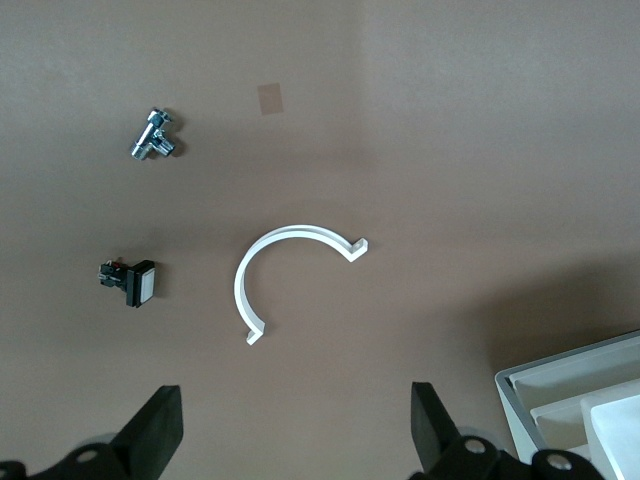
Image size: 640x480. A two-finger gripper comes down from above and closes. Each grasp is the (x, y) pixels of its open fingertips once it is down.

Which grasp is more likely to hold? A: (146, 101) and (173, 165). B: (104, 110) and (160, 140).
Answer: A

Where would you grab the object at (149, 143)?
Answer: [[137, 124], [183, 155]]

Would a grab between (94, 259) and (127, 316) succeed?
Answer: No

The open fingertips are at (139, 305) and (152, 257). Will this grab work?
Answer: Yes

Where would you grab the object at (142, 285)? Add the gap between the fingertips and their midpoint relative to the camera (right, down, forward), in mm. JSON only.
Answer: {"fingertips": [[117, 252], [150, 309]], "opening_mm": 83, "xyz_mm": [-232, 46, 473]}

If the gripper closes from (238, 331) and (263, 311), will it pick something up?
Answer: Yes

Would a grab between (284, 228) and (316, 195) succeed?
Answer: No

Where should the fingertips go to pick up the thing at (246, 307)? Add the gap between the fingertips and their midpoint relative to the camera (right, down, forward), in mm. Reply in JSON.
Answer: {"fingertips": [[249, 235], [267, 253]], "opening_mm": 31, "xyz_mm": [-77, 1, 461]}

